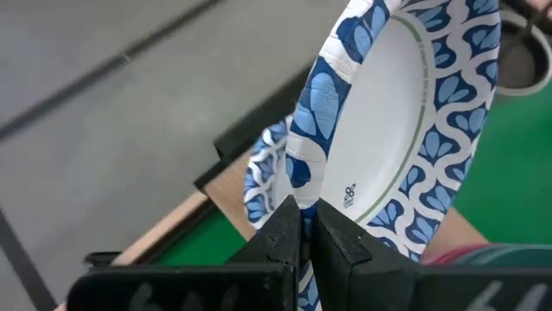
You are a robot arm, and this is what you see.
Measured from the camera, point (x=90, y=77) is 142cm away.
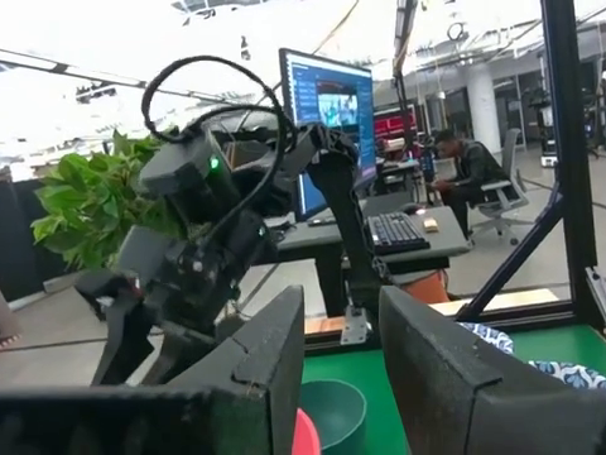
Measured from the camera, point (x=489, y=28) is 454cm away.
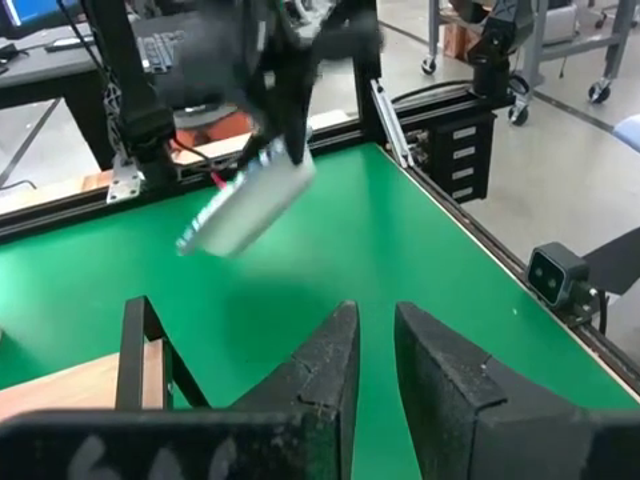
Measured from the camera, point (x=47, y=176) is 301cm away.
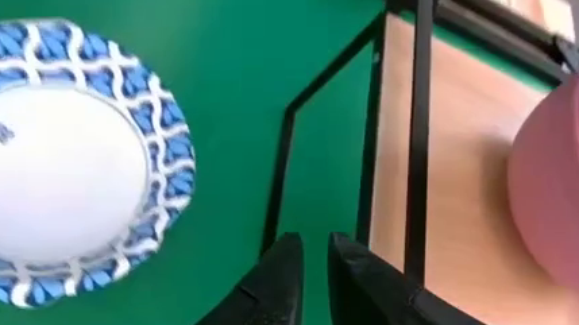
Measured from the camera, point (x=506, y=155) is 29cm away.
